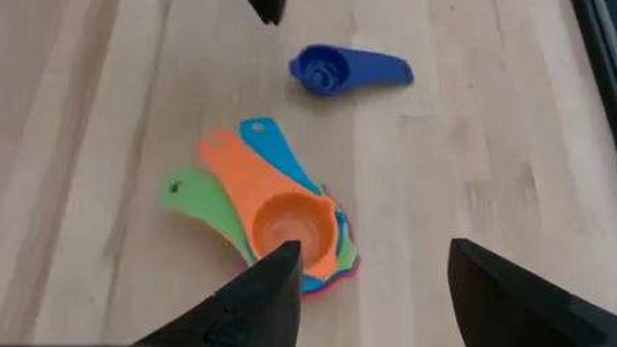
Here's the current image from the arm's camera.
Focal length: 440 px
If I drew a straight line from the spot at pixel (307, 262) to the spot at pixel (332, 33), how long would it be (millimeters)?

271 millimeters

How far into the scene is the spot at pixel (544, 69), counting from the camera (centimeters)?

49.2 centimeters

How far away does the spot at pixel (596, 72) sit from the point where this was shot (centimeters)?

50.1 centimeters

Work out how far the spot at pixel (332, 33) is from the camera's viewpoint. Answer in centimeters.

46.1 centimeters

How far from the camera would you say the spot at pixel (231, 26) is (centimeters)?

44.3 centimeters

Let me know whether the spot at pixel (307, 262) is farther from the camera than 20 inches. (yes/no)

no

